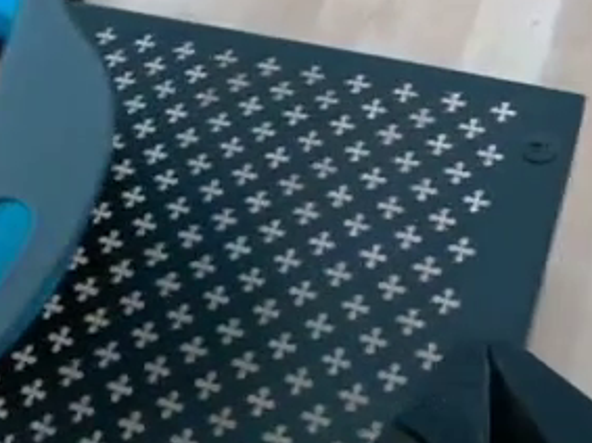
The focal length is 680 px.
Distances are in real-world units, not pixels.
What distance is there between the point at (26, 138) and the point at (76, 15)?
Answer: My estimate is 0.151 meters.
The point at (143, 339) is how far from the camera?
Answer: That's 0.199 meters.
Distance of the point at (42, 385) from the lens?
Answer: That's 0.200 meters.
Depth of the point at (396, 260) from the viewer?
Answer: Maybe 0.189 meters.
